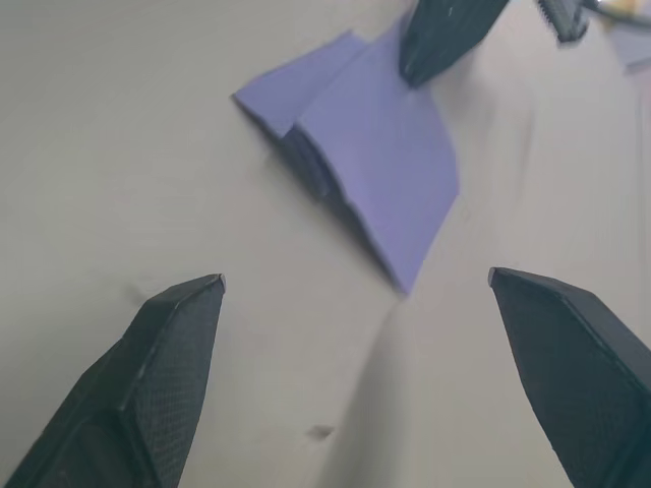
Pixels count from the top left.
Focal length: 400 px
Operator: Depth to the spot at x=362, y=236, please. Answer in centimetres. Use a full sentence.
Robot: The estimated depth of the spot at x=362, y=236 from the camera is 14.3 cm.
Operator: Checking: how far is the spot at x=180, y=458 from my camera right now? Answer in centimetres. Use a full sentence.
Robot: From the viewpoint of this photo, the spot at x=180, y=458 is 7.1 cm away.
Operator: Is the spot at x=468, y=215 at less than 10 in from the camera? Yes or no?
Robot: yes
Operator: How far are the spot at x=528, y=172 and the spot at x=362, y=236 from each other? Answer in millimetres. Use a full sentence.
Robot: The segment joining the spot at x=528, y=172 and the spot at x=362, y=236 has a length of 162 mm.
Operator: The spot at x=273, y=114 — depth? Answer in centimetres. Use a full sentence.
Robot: Looking through the camera, the spot at x=273, y=114 is about 12.8 cm away.
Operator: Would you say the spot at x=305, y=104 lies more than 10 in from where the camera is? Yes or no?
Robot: no
